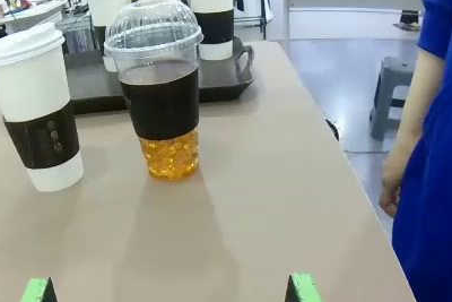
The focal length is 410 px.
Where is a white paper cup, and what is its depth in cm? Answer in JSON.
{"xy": [24, 63], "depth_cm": 34.9}
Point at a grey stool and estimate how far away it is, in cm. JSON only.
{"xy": [396, 74], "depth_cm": 190.5}
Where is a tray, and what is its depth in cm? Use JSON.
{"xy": [94, 86], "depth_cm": 70.3}
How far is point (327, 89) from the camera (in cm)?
274.3
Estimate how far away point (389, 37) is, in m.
3.696
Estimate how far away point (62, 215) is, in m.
0.397
